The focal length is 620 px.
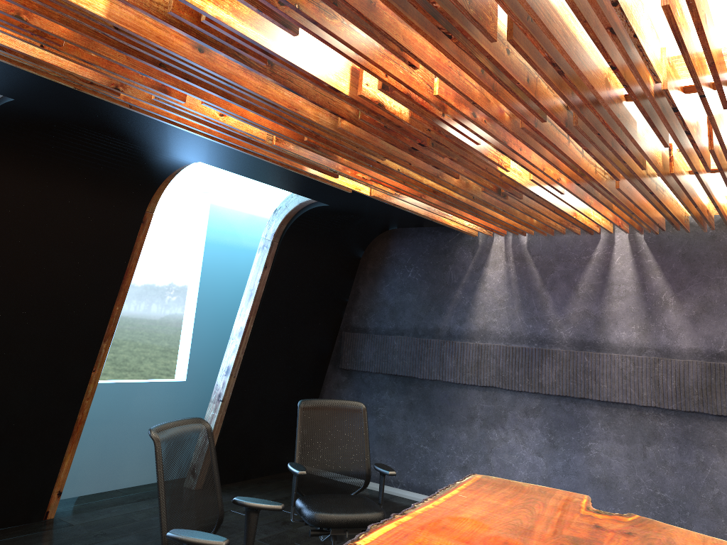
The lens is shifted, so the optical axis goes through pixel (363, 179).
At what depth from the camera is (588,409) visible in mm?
6103

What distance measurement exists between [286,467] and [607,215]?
4.97 m

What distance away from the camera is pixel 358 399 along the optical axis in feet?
25.0

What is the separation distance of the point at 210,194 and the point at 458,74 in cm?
534

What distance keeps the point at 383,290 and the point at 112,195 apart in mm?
3704

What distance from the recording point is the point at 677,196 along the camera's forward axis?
4.61 meters

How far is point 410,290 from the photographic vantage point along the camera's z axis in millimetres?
7557

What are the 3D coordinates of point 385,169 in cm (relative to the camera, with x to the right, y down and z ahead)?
(16, -7, 456)

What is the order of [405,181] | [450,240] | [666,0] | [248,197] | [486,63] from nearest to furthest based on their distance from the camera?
1. [666,0]
2. [486,63]
3. [405,181]
4. [450,240]
5. [248,197]

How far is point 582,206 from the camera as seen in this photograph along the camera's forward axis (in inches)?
214

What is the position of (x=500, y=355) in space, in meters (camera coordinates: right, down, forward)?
(1.47, 1.91, 6.71)

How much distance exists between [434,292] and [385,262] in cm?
80

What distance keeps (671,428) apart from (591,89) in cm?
427

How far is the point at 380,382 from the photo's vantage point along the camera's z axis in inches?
295

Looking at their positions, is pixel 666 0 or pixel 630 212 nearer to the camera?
pixel 666 0

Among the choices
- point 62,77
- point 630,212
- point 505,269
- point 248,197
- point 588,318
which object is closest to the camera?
point 62,77

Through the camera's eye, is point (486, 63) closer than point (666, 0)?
No

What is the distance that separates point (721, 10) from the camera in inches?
130

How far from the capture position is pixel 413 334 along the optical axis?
7395 mm

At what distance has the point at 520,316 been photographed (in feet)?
22.0

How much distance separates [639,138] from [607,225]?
2729 millimetres

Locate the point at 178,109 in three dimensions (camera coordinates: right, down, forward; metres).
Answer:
(-1.07, -0.40, 3.59)
